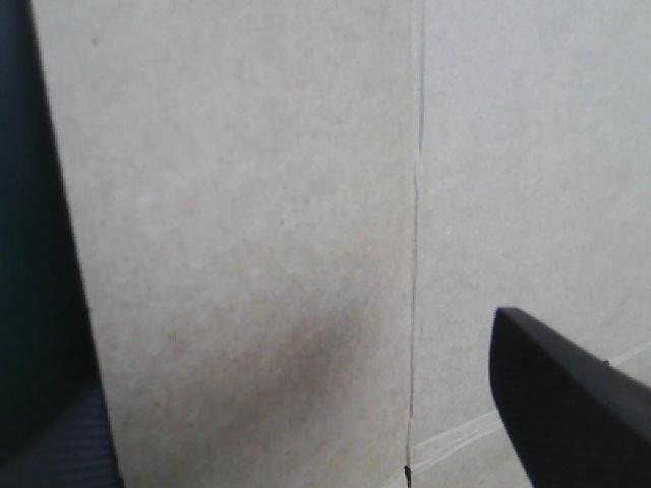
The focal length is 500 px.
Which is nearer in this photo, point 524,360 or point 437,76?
point 524,360

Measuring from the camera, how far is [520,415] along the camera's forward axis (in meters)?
0.10

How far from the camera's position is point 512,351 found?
0.350 ft

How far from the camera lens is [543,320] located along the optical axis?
0.687ft

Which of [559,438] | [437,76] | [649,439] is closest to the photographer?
[649,439]

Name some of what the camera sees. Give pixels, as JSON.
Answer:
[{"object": "board", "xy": [254, 234]}]

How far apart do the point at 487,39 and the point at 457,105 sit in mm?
22

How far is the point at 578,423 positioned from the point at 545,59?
0.422 feet

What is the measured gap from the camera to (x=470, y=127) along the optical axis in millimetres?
161

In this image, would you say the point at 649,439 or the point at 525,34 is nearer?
the point at 649,439

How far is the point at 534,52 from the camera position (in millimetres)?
168

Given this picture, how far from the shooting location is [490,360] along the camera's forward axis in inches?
4.73

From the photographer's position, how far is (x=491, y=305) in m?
0.19

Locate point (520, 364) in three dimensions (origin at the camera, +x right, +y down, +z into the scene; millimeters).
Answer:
(40, 30, 103)

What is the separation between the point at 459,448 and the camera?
20.3 centimetres

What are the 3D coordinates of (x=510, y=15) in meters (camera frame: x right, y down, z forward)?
(0.058, -0.063, 0.158)

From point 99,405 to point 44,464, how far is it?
1.7 cm
